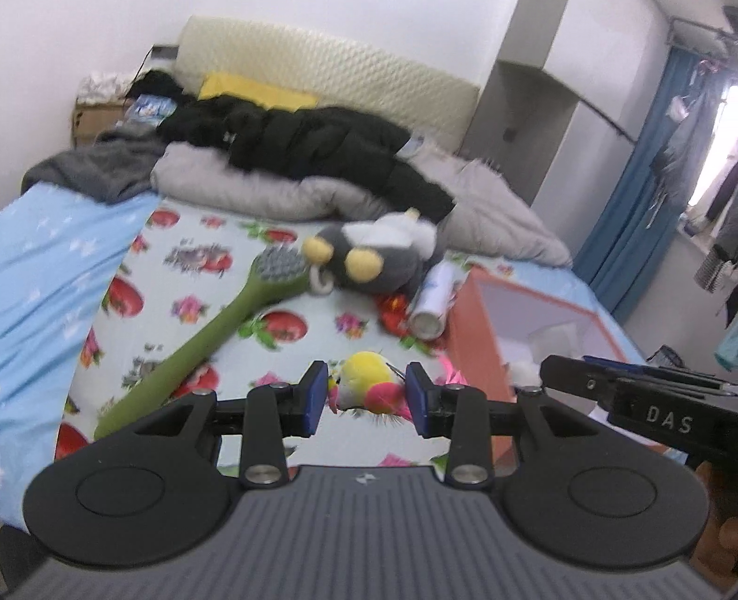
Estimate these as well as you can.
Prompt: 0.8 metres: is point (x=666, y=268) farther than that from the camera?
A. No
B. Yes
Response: B

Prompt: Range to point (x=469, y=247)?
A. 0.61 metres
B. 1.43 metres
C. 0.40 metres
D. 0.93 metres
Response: D

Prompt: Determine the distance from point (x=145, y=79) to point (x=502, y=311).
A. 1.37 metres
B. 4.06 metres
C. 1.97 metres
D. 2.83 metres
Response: C

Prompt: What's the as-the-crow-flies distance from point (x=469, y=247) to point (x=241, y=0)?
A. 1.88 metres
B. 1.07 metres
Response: A

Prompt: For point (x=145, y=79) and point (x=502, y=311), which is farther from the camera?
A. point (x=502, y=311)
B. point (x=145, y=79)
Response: B

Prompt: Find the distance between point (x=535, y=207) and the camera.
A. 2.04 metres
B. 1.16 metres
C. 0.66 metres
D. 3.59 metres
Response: A

